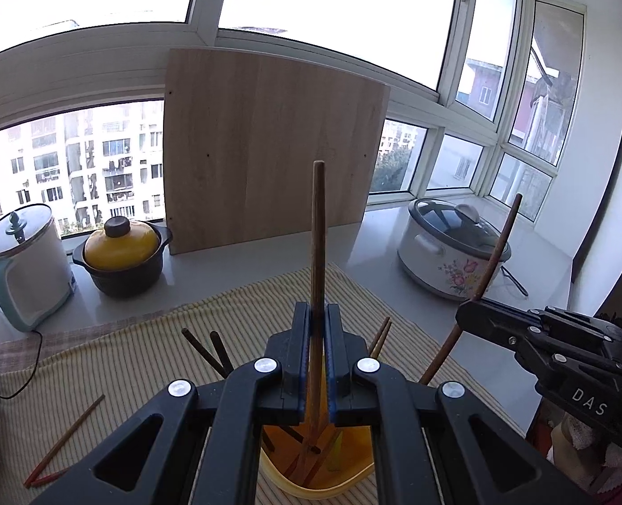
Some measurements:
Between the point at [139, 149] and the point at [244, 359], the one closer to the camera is the point at [244, 359].
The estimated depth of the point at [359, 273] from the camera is 607 mm.
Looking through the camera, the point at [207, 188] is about 511 mm away.
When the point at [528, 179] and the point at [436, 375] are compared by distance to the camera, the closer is the point at [436, 375].
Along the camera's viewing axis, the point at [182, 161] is 460 mm out.
